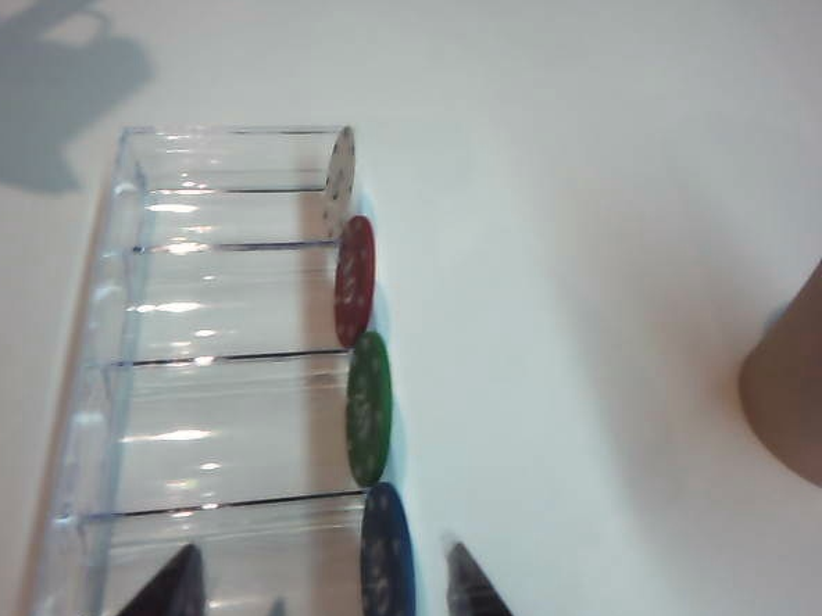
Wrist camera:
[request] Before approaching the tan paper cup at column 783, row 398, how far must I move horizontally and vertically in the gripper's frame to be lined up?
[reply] 0.118 metres right, 0.034 metres down.
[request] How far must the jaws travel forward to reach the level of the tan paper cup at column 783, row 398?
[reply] 0.076 metres.
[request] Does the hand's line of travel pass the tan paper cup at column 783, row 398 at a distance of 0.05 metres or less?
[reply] No.
